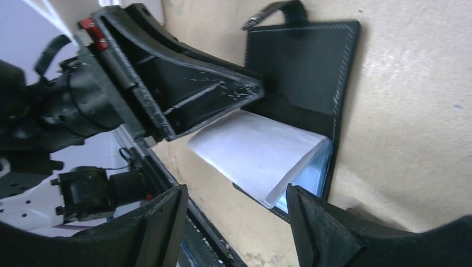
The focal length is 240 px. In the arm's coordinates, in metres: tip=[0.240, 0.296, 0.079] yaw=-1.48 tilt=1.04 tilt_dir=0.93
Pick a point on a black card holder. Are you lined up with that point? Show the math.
Black card holder: at (300, 51)
Spot straight below the gripper: (249, 176)
Gap right in the image ≈ -0.005 m (measured in the arm's xy plane; from this camera angle, the point appears right of the landing spot)
Gap up in the image ≈ 0.081 m
Image right, in the arm's axes = (cos(yaw), sin(yaw)) = (cos(-1.48), sin(-1.48)) = (0.091, -0.996)
Image up, in the arm's axes = (-sin(yaw), cos(yaw)) = (0.996, 0.091)
Move = gap right × image right + gap up × image up = -0.005 × (0.091, -0.996) + 0.081 × (0.996, 0.091) = (0.080, 0.012) m
Goal = tip + move = (0.240, 0.296) + (0.080, 0.012) = (0.320, 0.308) m
Length of the move = √(0.080² + 0.012²) = 0.081 m
Lined up (within 0.02 m)? 0.081 ≥ 0.02, so no
